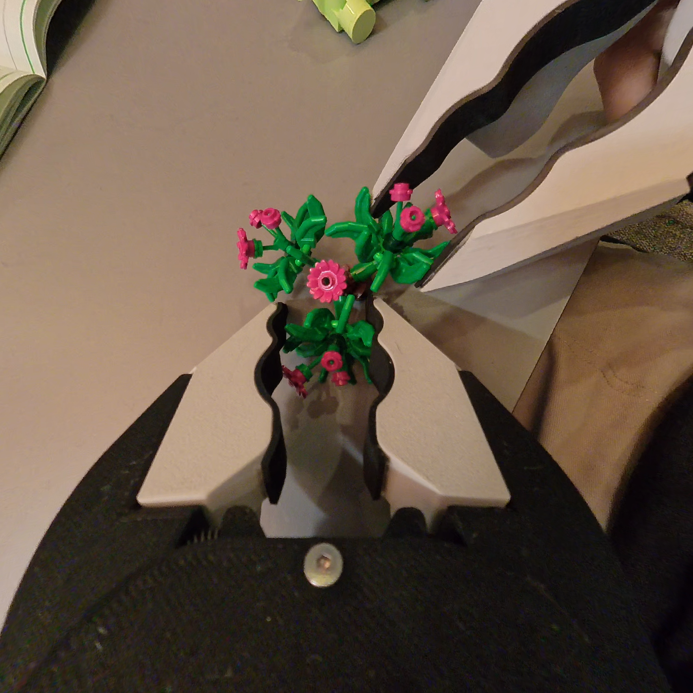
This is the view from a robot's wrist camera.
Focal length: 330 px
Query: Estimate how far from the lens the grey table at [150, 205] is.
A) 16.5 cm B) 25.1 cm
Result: A
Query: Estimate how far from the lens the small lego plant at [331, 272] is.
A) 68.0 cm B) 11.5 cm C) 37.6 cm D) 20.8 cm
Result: B
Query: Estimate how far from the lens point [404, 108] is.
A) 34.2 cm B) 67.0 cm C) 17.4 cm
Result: C
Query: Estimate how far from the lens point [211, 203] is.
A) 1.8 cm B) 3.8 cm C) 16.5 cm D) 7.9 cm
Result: C
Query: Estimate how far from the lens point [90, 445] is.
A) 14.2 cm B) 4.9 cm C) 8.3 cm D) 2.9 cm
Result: A
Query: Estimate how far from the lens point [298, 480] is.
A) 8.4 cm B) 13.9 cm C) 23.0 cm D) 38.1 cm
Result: B
